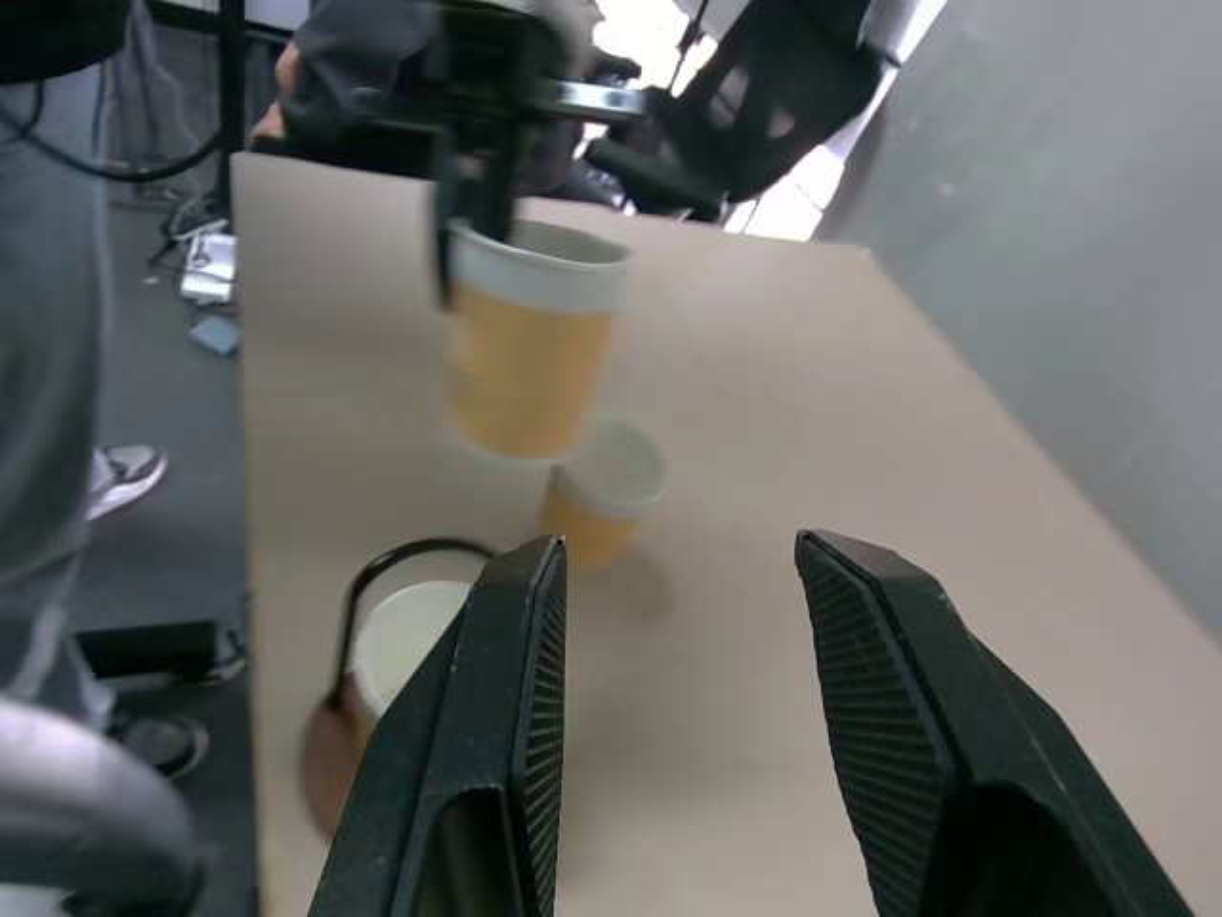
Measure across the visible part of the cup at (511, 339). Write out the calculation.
Actual size: about 6.2 cm
Edge pixels: (450, 338), (607, 341)
Apparent size = sqrt((607 - 450)^2 + (341 - 338)^2) = 157 px
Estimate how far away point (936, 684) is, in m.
0.066
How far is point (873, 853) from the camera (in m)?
0.076
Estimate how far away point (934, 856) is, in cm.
6.3
